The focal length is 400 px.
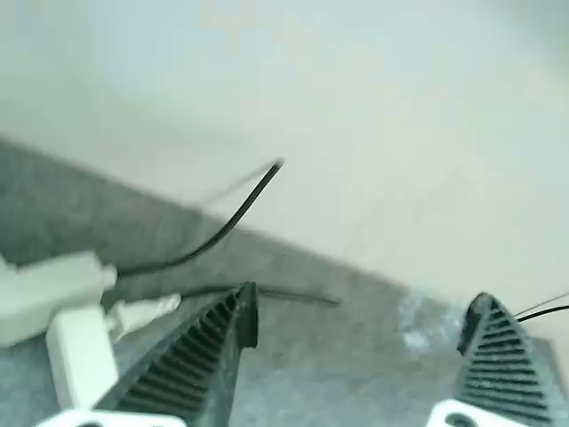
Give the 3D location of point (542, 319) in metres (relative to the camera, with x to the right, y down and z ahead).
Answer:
(0.238, 0.102, 0.386)

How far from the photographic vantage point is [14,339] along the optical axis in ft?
0.591

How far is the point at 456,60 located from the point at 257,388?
212 millimetres

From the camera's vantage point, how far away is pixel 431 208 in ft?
0.908

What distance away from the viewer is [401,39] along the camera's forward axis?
18.6 centimetres

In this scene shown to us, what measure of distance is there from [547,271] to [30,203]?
0.375 metres

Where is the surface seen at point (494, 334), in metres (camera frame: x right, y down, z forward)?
(0.048, 0.029, 0.097)

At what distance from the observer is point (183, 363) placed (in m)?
0.090

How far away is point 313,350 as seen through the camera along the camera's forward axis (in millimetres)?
277

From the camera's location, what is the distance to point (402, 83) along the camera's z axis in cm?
20.4

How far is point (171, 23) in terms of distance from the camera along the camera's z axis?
185 mm

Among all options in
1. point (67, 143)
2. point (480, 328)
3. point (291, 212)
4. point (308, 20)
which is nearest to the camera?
point (480, 328)

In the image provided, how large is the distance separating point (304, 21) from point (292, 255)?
176 millimetres

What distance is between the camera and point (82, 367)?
18.1 centimetres

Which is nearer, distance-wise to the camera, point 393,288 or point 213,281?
point 213,281

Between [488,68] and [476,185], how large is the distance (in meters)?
0.085

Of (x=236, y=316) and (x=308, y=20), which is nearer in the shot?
(x=236, y=316)

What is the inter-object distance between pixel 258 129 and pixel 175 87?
49 mm

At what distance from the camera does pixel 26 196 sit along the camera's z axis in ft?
0.767

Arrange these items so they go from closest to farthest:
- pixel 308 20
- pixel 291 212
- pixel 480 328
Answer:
pixel 480 328, pixel 308 20, pixel 291 212

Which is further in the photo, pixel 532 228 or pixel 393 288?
pixel 393 288

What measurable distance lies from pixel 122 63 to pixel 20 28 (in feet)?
0.155

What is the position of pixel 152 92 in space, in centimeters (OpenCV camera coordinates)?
(-7.6, -6.5, 21.4)
